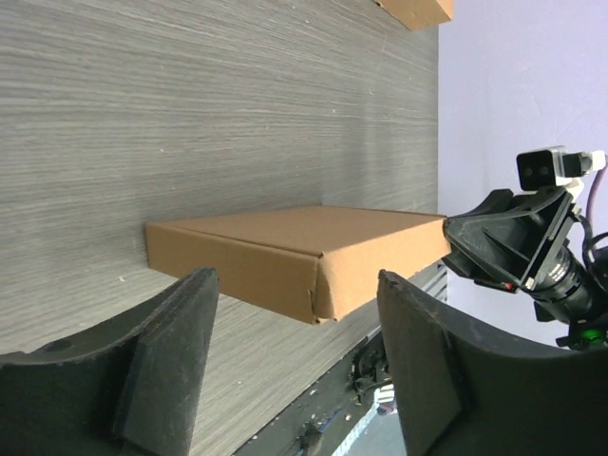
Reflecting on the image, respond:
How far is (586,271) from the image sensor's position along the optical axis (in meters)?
0.36

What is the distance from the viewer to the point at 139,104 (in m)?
0.23

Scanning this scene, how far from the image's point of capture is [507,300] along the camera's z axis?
2.416 ft

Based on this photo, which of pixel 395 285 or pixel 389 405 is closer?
pixel 395 285

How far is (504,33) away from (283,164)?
544mm

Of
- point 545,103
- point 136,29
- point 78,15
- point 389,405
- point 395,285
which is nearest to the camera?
point 395,285

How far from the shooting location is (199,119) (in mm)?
265

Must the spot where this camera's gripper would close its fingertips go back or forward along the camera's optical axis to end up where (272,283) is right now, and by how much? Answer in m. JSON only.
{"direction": "forward", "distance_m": 0.026}

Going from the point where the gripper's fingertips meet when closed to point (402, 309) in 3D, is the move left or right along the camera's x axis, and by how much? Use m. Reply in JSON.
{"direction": "right", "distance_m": 0.032}

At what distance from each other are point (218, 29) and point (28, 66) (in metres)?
0.14

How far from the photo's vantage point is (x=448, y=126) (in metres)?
0.71

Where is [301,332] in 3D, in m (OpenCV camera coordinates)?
(-0.003, 0.106, 0.382)

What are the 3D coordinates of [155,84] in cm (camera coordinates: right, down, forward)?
(-9.5, -9.3, 23.6)

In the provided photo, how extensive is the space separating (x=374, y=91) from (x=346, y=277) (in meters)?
0.37

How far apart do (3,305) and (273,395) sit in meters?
0.24

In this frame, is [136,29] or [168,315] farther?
[136,29]

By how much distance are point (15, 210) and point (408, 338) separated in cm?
19.1

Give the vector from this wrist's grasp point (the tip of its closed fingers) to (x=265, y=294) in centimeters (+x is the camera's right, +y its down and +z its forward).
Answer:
(-1.6, 1.3, 3.1)

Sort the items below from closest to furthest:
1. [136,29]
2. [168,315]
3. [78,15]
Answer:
[168,315] → [78,15] → [136,29]

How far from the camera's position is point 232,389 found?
1.006 ft

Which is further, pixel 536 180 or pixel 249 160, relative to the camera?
pixel 536 180

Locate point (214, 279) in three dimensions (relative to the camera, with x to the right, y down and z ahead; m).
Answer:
(-0.035, 0.019, 0.142)

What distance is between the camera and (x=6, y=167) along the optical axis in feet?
0.58

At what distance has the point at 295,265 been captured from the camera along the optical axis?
0.545 ft

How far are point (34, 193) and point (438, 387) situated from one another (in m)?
0.20

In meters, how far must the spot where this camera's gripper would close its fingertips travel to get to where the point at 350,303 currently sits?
0.04

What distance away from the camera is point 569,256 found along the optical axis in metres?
0.35
